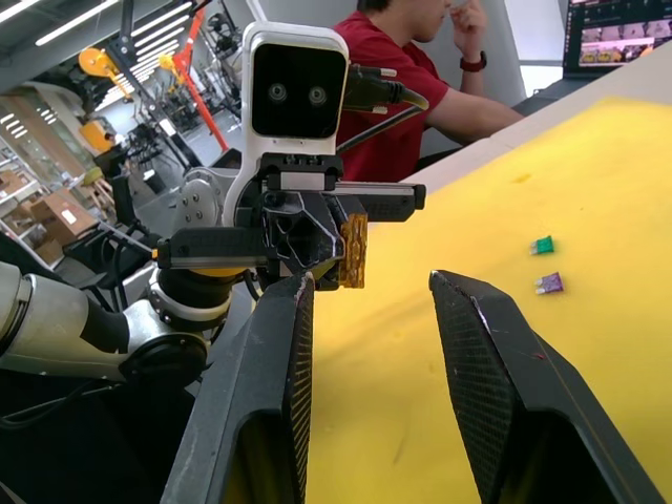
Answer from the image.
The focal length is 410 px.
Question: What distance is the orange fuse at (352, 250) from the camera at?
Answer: 0.125 metres

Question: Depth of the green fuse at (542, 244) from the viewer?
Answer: 0.349 metres

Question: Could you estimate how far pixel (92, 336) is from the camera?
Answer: 0.294 metres

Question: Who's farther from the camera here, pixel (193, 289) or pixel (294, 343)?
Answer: pixel (193, 289)

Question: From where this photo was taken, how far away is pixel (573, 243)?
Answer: 0.337 metres

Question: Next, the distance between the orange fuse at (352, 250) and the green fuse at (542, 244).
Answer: 0.279 metres

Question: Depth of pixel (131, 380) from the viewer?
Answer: 0.312 metres

